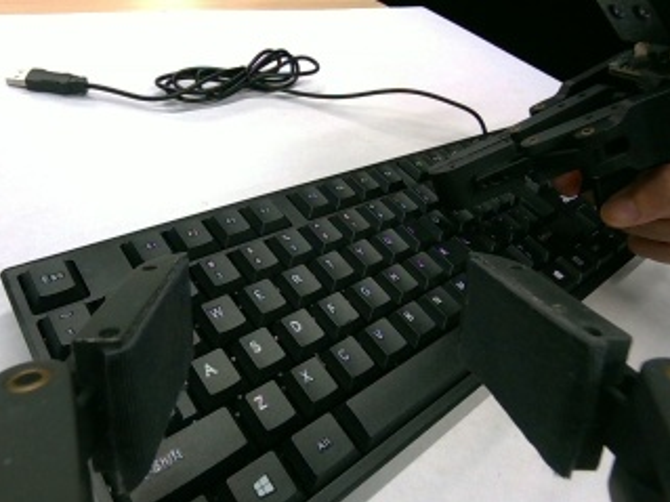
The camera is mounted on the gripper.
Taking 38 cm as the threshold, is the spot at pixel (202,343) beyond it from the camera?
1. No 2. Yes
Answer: 1.
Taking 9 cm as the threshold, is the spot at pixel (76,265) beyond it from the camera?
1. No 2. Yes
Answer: 2.
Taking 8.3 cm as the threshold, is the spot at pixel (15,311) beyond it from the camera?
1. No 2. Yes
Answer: 2.
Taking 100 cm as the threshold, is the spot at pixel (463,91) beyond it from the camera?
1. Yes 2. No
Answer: 2.
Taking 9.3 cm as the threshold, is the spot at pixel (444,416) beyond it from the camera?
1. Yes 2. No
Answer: 1.
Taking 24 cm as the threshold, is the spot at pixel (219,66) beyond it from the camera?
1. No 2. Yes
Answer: 2.
